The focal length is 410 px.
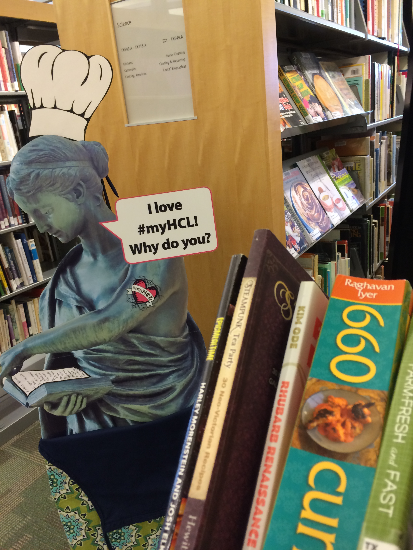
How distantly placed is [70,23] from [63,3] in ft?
0.14

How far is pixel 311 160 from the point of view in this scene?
1.92 meters

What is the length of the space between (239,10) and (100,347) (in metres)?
0.76

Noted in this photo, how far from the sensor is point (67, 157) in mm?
723

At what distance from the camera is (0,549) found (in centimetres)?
168

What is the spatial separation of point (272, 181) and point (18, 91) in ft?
6.79

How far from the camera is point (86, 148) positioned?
2.43 ft

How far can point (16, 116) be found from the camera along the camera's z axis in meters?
2.53

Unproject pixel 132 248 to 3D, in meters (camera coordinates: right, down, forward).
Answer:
(-0.13, -0.05, 0.73)

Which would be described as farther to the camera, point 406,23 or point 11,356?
point 406,23

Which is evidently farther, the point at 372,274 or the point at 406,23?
the point at 372,274

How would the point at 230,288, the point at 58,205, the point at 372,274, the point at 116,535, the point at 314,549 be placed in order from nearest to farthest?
the point at 314,549, the point at 230,288, the point at 58,205, the point at 116,535, the point at 372,274

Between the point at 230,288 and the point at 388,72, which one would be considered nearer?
the point at 230,288

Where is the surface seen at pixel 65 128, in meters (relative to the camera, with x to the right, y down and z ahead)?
(-0.25, -0.26, 0.72)

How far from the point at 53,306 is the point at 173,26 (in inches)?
24.3

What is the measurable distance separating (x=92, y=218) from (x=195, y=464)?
1.64ft

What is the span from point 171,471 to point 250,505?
46cm

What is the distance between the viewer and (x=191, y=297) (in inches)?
45.0

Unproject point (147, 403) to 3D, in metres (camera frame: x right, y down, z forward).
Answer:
(-0.12, 0.26, 0.82)

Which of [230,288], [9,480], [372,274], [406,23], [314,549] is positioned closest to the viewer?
[314,549]

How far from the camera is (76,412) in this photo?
777 millimetres

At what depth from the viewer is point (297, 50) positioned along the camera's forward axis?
2.07 m

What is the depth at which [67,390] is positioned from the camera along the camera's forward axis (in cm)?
76
